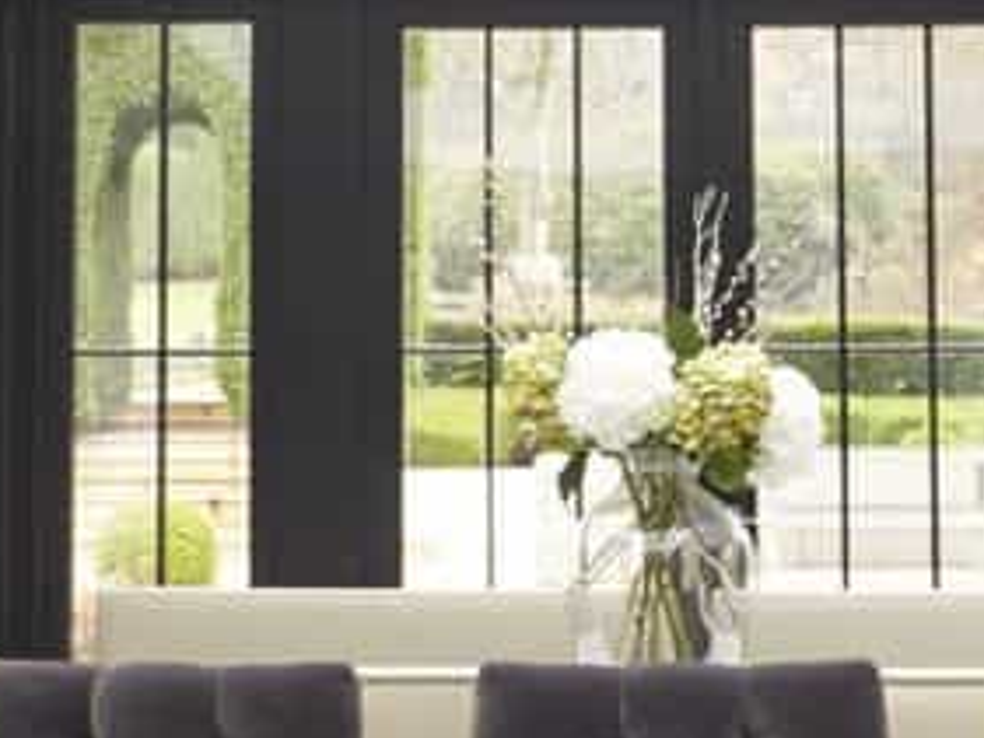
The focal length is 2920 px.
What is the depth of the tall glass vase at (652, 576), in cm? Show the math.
Opposite edges: (657, 460), (657, 666)
True span: about 26.5 cm
Apparent span = 666 - 460 = 206 px
Distance from the camera = focal length * true span / apparent span = 2920 * 26.5 / 206 = 375.6 cm
